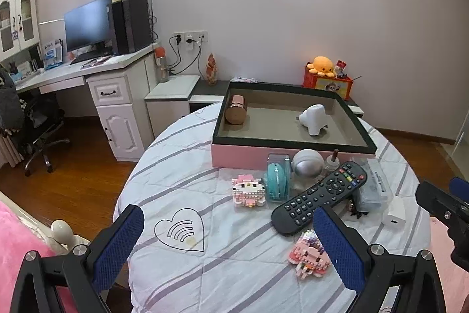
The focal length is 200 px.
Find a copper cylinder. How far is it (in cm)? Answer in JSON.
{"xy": [235, 110], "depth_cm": 40.8}
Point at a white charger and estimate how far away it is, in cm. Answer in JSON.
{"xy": [394, 216], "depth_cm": 21.1}
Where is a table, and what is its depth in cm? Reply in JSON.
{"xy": [232, 277], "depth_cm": 19.2}
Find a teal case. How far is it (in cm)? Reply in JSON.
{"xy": [277, 183], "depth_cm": 26.5}
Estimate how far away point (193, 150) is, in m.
0.366
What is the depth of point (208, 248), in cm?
22.1
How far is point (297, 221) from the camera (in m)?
0.233
